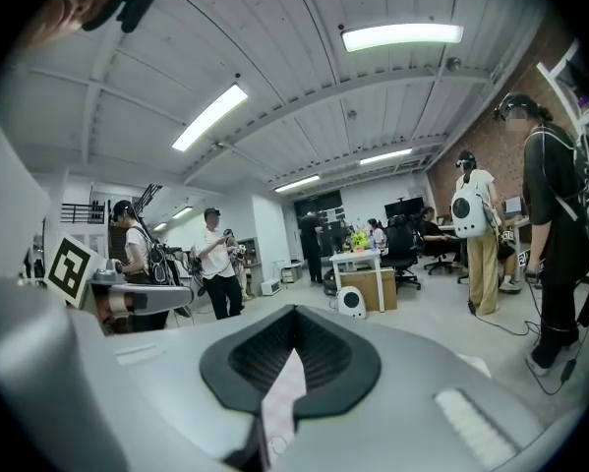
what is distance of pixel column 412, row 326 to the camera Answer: approximately 43.0 in
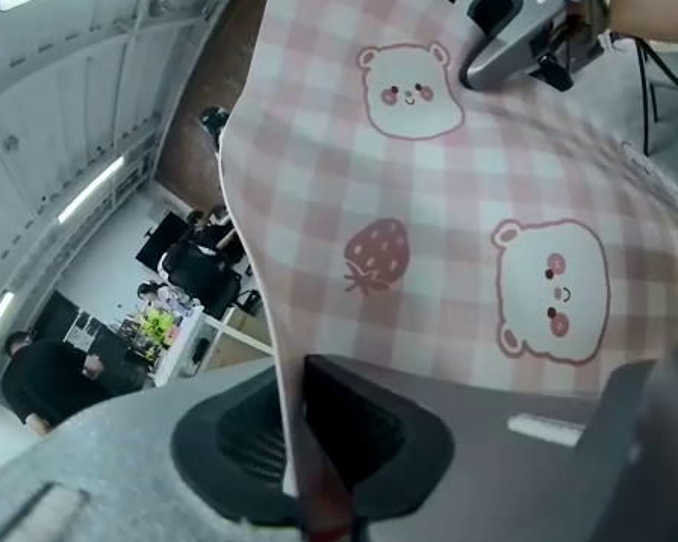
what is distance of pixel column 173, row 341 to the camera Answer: approximately 48.9 in
